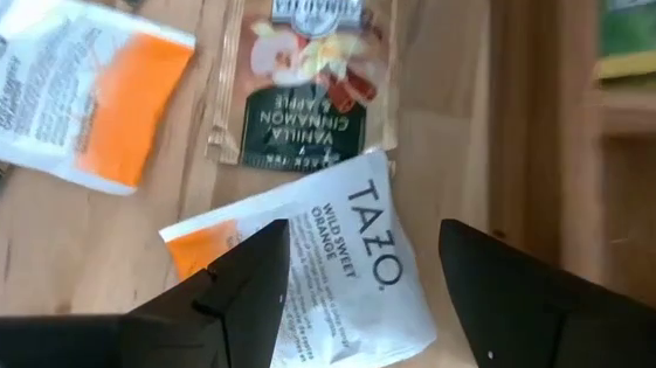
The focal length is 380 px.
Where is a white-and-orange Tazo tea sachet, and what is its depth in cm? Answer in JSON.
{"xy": [73, 69], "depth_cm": 13.6}
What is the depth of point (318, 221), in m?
0.13
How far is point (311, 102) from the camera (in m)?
0.13
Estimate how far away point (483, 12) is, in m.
0.14
